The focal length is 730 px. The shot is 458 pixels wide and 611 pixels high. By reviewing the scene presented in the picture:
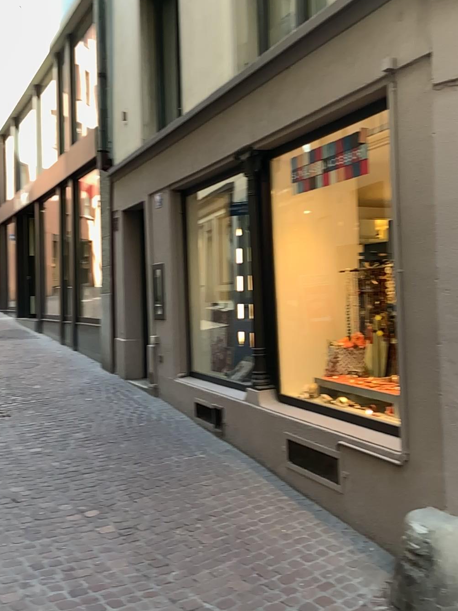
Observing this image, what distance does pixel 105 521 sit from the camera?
15.8ft

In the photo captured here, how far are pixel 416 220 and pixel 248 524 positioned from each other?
2230mm

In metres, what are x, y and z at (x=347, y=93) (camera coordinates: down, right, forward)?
(-1.32, 0.74, 4.48)

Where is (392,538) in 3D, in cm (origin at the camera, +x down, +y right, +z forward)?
(131, 92, 414)

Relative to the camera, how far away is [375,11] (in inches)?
164

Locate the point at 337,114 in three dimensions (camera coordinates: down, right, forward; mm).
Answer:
(-1279, 725, 4822)

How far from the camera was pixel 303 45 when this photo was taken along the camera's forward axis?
487cm

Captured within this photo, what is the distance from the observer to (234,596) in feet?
12.4

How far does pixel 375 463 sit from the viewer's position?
438 cm

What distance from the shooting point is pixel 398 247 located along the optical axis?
4.00m

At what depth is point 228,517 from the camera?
191 inches

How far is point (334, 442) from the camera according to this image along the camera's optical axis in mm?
4833

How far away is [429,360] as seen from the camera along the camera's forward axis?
3.83 metres
